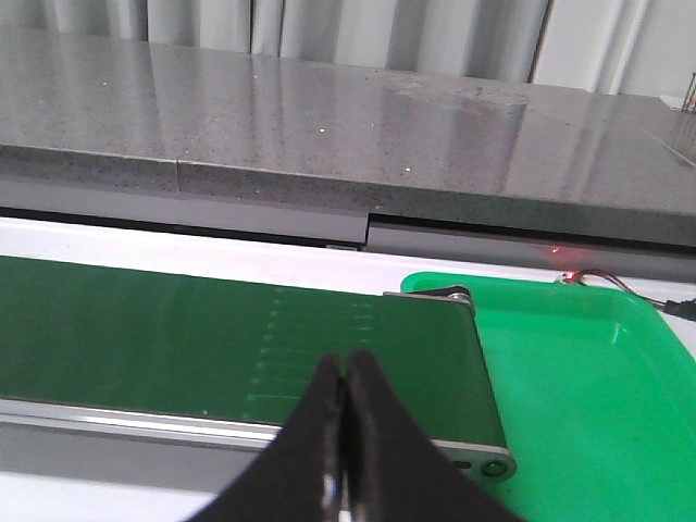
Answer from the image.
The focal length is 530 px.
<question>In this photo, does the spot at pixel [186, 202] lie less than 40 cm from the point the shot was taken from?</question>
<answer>no</answer>
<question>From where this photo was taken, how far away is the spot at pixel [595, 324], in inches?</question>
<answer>about 22.1 in</answer>
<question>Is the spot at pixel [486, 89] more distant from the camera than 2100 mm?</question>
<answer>no</answer>
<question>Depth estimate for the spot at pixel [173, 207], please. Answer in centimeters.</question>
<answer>about 63.5 cm</answer>
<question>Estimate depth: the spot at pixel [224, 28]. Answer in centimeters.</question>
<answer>about 109.9 cm</answer>
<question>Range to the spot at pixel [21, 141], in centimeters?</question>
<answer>about 60.3 cm</answer>
